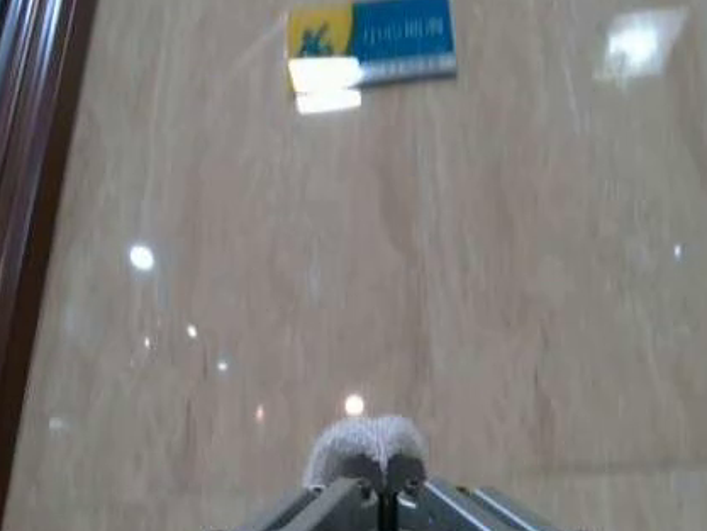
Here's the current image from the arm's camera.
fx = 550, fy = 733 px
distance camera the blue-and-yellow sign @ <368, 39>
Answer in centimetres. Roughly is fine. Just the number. 40
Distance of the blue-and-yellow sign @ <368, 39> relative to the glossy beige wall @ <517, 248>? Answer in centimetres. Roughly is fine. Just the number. 16
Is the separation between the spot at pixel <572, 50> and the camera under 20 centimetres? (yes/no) No
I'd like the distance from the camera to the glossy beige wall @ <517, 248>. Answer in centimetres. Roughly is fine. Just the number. 33
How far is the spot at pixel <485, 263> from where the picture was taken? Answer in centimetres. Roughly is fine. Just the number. 33
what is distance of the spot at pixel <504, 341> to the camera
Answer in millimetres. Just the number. 312
